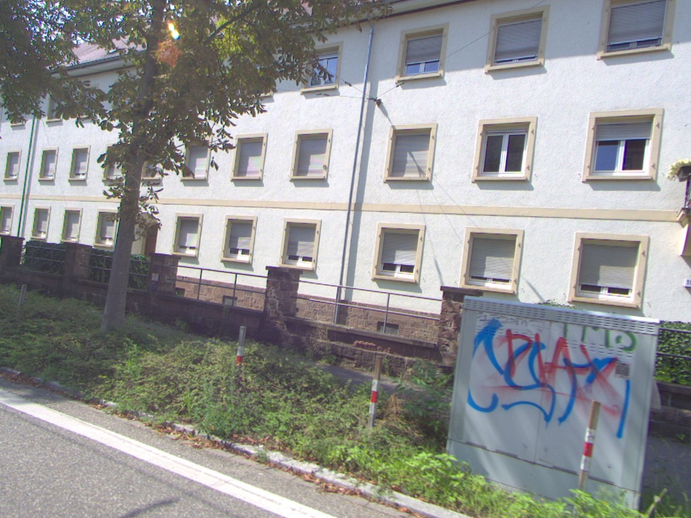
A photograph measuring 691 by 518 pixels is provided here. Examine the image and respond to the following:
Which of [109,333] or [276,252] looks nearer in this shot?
[109,333]

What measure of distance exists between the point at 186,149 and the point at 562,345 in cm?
519

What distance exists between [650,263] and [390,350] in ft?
24.7

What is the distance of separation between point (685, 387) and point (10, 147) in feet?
103

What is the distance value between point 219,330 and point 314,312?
6.25 m

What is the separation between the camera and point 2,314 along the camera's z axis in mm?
6938

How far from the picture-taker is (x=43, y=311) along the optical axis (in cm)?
700

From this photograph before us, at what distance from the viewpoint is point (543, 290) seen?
44.0 feet

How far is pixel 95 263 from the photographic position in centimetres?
1491

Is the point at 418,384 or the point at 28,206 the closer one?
the point at 418,384

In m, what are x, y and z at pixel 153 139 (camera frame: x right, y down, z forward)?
(-2.65, -1.59, 6.65)

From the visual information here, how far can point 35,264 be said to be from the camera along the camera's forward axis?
14770mm

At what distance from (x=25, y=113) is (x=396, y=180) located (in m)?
10.3

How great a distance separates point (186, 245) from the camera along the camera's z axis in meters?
19.7

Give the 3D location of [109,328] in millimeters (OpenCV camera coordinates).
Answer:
(-3112, 880, 6229)

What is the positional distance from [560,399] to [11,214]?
30.2m

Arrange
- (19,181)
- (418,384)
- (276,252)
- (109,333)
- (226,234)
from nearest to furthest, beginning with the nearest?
(109,333), (418,384), (276,252), (226,234), (19,181)

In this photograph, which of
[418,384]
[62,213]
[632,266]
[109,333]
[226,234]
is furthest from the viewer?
[62,213]

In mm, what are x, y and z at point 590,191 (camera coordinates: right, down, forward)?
(6134, -1621, 13173)

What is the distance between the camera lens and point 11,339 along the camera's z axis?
624 cm

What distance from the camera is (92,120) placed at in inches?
259

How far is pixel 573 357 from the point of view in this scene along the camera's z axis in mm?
4038

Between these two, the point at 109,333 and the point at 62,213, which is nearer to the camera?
the point at 109,333
